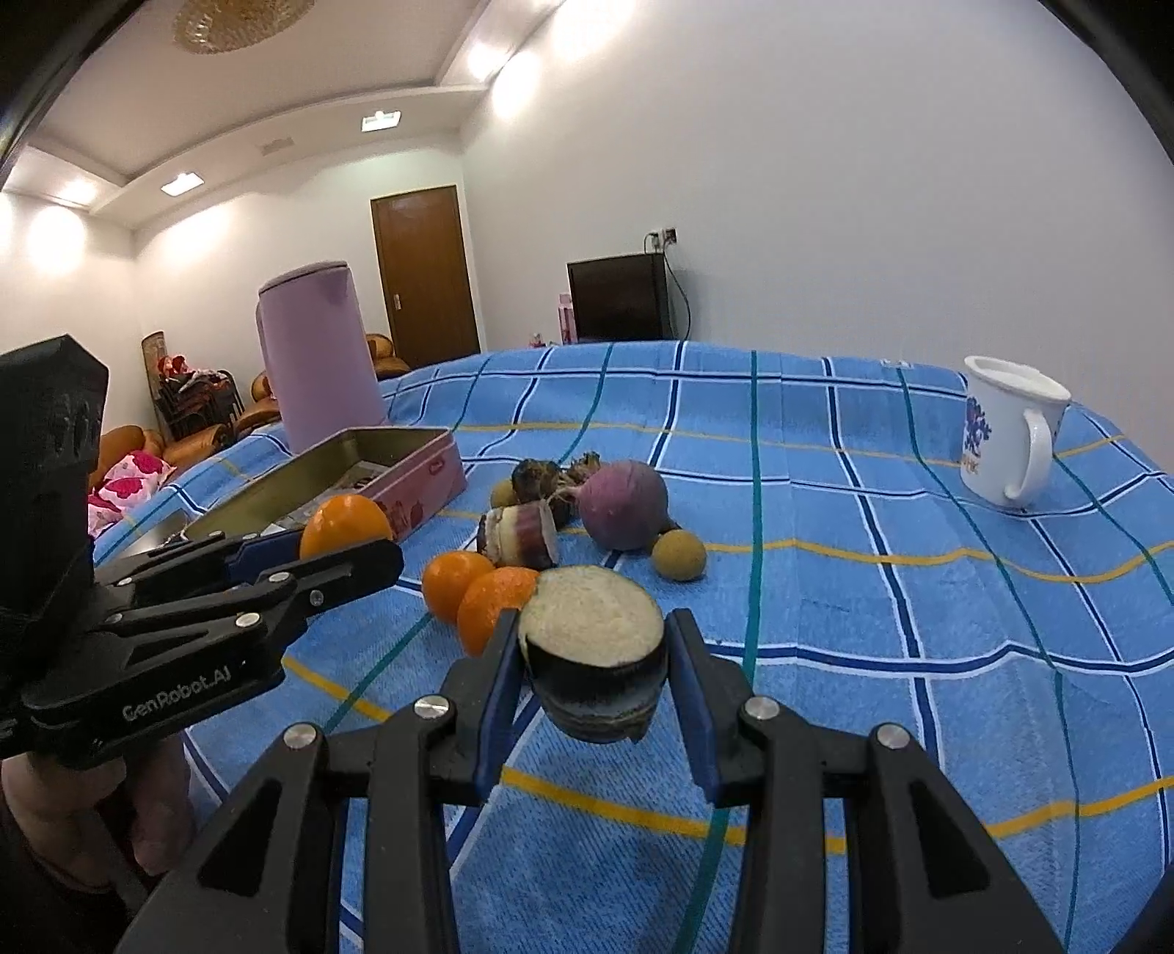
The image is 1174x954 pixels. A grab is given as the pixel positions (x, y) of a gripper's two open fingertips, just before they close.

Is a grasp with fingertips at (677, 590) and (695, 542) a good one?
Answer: Yes

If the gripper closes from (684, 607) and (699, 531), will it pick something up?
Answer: Yes

